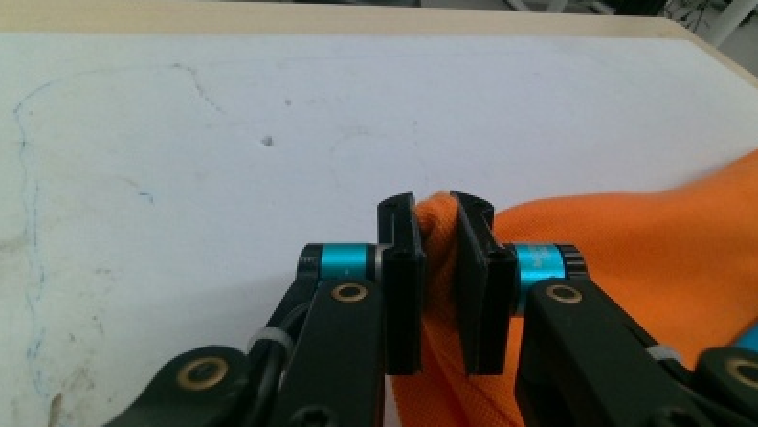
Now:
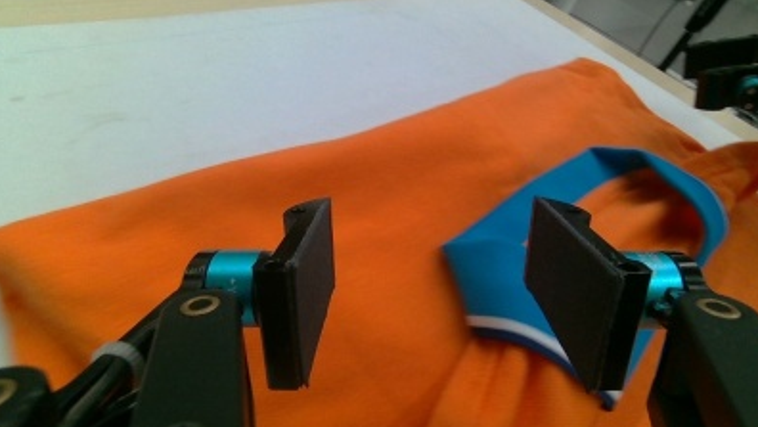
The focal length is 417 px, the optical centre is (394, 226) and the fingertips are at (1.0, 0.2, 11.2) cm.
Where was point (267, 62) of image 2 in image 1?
[477, 91]
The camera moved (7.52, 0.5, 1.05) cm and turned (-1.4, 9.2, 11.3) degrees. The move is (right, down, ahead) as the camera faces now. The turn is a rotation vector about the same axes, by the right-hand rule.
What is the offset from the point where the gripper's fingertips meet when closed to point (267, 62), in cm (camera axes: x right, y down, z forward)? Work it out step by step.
In image 1: (477, 91)
Lens distortion: small
Without the rotation = (477, 91) rotated by (1.4, -9.2, -11.3) degrees = (381, 75)
Shift in x = 381 − 267 = 114 px
Pixels from centre = 381 − 394 = -13 px
Depth = (focal length × move right − pixels from centre × move ahead) / shift = (417 × 7.52 − (-13) × 1.05) / 114 = (3135.84 − (-13.65)) / 114 = 3149.49 / 114 = 27.6 cm
Right of the camera = (x − centre x) × depth / focal length = (267 − 394) × 27.6 / 417 = -8.4 cm
Down from the camera = (y − centre y) × depth / focal length = (62 − 226) × 27.6 / 417 = -10.9 cm
Offset = (right, down, depth) − fingertips = (-8.4, -10.9, 27.6) − (1.0, 0.2, 11.2) = (-9.4, -11.1, 16.4) cm
Is that point where the fingertips would close? no
